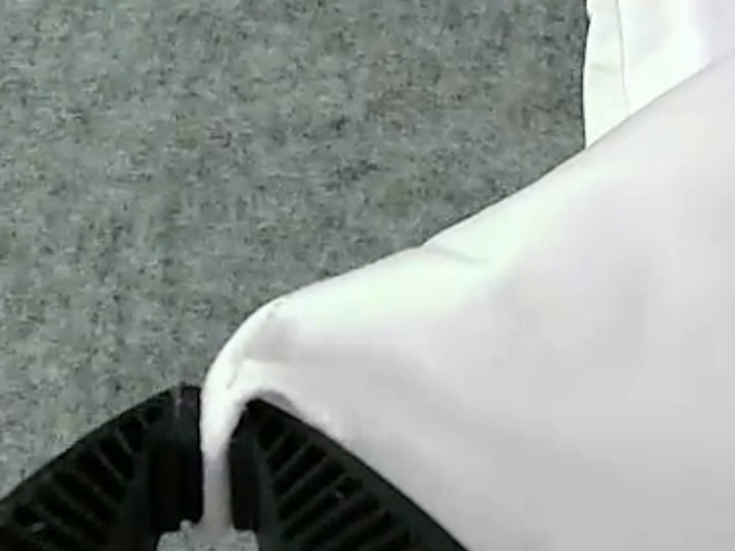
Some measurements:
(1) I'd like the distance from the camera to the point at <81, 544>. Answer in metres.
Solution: About 0.094 meters from the camera.
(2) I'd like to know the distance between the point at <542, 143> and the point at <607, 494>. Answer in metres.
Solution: 0.078 meters or so.
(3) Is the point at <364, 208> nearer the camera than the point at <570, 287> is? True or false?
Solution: false
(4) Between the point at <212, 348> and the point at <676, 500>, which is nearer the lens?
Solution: It looks like the point at <676, 500> is nearer.
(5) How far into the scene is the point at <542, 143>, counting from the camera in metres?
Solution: The camera is 0.207 meters from the point at <542, 143>.
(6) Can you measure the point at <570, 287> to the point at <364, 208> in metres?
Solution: Somewhere around 0.051 meters.
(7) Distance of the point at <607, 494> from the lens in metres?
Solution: Around 0.171 meters.
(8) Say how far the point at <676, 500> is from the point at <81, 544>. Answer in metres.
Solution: Straight line: 0.115 meters.
